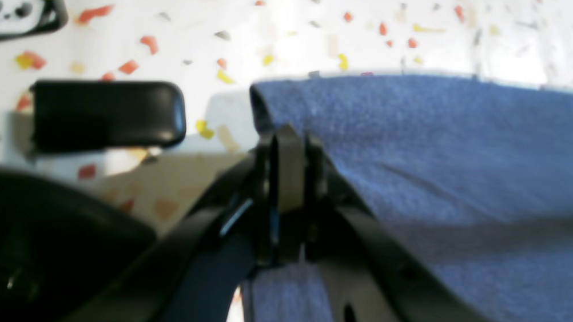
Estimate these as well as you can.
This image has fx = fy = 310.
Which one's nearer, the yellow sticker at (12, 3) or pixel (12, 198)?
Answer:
pixel (12, 198)
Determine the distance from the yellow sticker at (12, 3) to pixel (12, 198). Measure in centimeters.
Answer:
about 12.0 centimeters
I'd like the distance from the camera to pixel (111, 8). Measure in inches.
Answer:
about 7.1 inches
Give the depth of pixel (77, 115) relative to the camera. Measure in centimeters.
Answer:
about 16.1 centimeters
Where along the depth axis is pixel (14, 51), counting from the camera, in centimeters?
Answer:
about 16.3 centimeters
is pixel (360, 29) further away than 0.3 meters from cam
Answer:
no
